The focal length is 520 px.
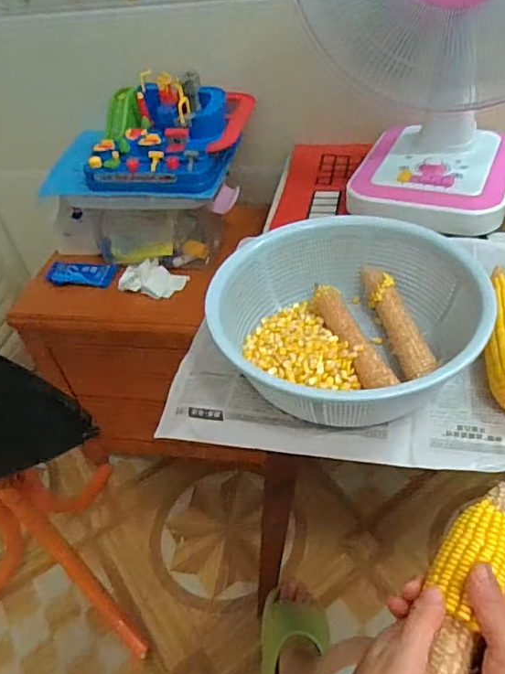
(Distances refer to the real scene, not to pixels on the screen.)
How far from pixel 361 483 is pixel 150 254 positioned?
692 mm

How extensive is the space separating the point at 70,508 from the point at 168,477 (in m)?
0.240

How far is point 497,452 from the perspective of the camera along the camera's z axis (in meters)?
0.487

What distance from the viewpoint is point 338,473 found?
3.965 feet

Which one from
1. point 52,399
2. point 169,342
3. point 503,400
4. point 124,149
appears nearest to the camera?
point 503,400

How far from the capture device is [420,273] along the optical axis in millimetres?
620

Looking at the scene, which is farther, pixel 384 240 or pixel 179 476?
pixel 179 476

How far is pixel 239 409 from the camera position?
56.8cm

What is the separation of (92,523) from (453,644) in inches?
40.71

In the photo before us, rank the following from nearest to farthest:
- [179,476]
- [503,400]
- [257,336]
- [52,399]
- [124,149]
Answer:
[503,400] → [257,336] → [52,399] → [124,149] → [179,476]

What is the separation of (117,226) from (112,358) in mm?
250

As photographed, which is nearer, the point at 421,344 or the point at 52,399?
the point at 421,344

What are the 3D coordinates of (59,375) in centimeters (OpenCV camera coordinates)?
(-37.8, 7.7, 103.9)

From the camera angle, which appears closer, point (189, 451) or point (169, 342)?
point (169, 342)

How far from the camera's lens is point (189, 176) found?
0.863 metres

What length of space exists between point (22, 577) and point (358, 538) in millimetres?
705

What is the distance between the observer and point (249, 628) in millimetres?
971

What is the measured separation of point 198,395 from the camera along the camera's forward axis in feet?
1.922

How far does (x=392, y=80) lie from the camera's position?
770 millimetres

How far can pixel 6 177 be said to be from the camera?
4.228 feet

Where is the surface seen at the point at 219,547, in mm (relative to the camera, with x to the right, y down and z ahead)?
(-71, 451, 1105)

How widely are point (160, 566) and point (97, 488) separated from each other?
0.891ft

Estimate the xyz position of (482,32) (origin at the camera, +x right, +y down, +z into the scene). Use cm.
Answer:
(32.0, -42.3, 71.7)
